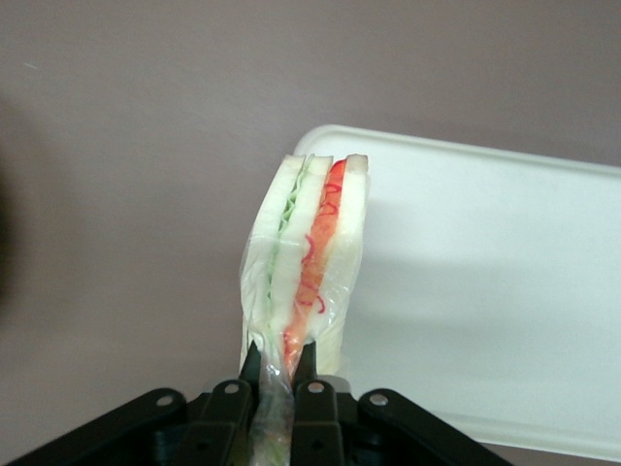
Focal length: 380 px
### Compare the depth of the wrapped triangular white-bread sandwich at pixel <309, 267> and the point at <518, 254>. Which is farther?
The point at <518, 254>, by depth.

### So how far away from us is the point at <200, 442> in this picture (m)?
Its depth is about 0.087 m.

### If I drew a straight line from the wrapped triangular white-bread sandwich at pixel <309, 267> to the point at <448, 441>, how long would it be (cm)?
Just about 7.9 cm.

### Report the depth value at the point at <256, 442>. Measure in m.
Its depth is about 0.122 m.

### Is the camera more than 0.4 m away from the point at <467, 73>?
no

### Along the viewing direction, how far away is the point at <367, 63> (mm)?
It's about 315 mm away.

